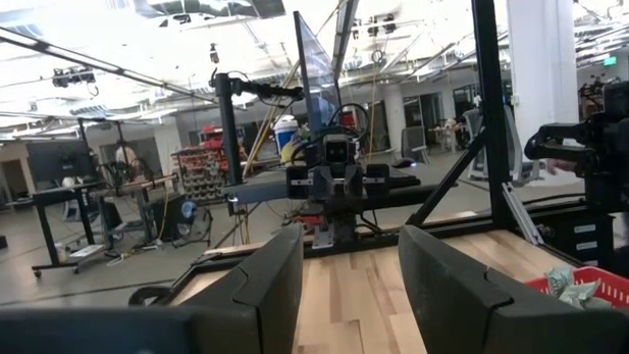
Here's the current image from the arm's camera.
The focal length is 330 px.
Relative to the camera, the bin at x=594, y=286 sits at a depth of 32.7 cm.
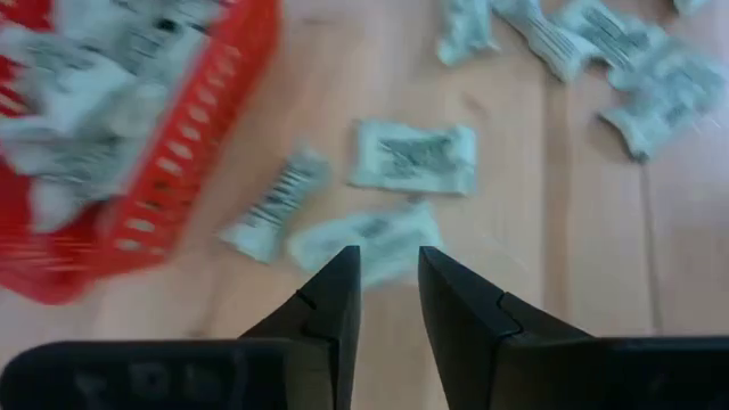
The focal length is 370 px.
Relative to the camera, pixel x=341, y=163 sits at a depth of 16.6 cm.
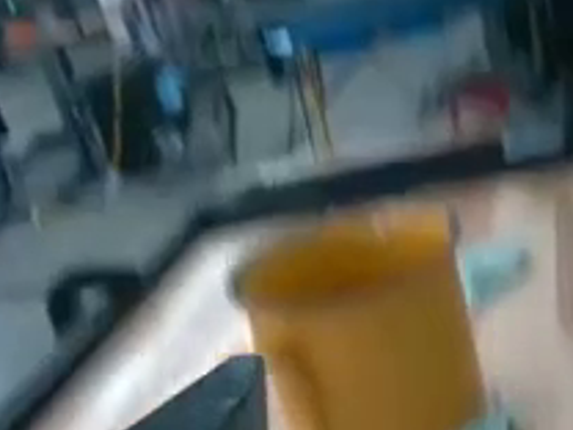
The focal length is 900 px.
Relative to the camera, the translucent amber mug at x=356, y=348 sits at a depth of 35.7 cm.
